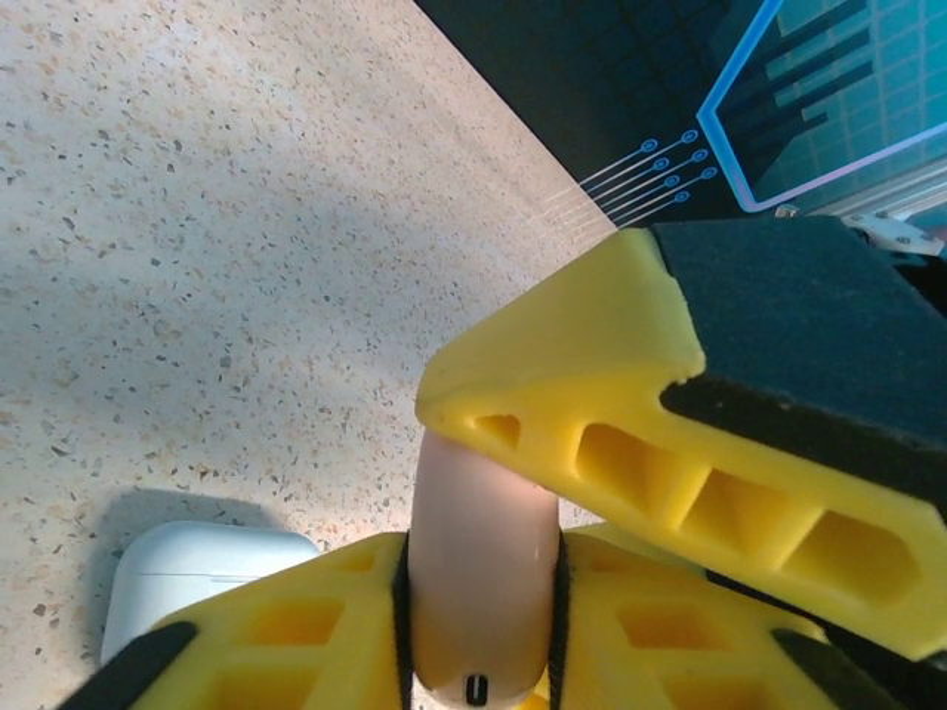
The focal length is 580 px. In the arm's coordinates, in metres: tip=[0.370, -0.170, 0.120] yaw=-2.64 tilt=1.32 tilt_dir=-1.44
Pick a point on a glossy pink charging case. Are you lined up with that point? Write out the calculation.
Glossy pink charging case: pixel (484, 570)
Going straight down, the gripper lands at: (128, 641)
Error right in the picture: about -0.015 m (as if seen from straight overhead; perspective puts the point's pixel right of the landing spot)
Error up in the picture: about -0.007 m (as if seen from straight overhead; perspective puts the point's pixel above the landing spot)
Picture right, in the arm's axes = (cos(yaw), sin(yaw)) = (cos(-2.64), sin(-2.64)) = (-0.877, -0.481)
Picture up, in the arm's axes = (-sin(yaw), cos(yaw)) = (0.481, -0.877)
Move = error right * picture right + error up * picture up = -0.015 * (-0.877, -0.481) + (-0.007) * (0.481, -0.877) = (0.010, 0.013) m
Goal = tip + move = (0.370, -0.170) + (0.010, 0.013) = (0.380, -0.157) m
Distance to move = sqrt(0.010^2 + 0.013^2) = 0.016 m
Lined up (within 0.02 m)? 0.016 < 0.02, so yes
